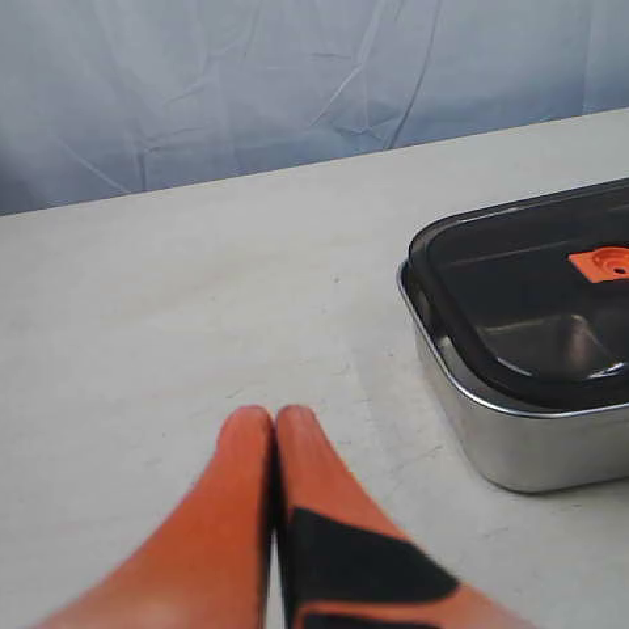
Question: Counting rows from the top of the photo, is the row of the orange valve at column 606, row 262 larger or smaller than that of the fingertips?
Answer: The row number is smaller for the orange valve at column 606, row 262.

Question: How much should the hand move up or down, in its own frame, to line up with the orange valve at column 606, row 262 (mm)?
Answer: You'd move 30 millimetres down.

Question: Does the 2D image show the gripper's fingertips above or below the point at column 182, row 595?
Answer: In the 2D image, the gripper's fingertips are above the point at column 182, row 595.

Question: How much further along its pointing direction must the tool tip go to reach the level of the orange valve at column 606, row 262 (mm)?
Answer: 204 millimetres from the fingertips.

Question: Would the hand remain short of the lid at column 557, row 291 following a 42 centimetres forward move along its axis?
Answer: Nope

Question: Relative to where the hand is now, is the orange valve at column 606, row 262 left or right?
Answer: Right for the orange valve at column 606, row 262.

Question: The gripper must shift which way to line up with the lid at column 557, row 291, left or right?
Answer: Easy: right.

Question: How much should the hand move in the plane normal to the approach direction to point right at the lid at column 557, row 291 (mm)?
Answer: Move 138 millimetres right and 40 millimetres down.

